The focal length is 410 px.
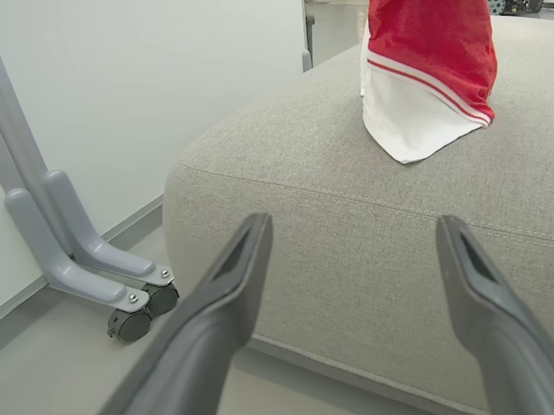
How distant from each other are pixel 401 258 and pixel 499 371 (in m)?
0.311

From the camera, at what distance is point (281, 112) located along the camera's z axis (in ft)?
1.738

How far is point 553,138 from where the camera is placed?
1.303ft

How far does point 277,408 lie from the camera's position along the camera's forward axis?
1.887 ft

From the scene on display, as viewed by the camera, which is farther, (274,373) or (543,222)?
(274,373)

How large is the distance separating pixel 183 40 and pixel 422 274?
0.785 metres

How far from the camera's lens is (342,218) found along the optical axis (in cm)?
39.6

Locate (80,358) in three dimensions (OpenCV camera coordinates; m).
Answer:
(-0.307, 0.239, 0.696)

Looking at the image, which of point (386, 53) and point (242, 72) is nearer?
point (386, 53)

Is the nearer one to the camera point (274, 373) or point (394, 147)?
point (394, 147)

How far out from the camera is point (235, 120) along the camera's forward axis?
1.787 ft

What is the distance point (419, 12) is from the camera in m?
0.387

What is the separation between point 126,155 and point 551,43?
2.789 feet

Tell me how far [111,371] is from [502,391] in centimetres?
69.6

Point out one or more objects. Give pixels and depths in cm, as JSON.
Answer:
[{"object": "garment", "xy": [429, 27], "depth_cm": 39.1}, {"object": "grey seat", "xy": [475, 185], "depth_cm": 36.0}]

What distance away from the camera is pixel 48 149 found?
2.385 ft

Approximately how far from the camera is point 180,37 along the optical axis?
0.921 metres

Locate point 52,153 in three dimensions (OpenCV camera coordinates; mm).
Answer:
(-365, -89, 733)
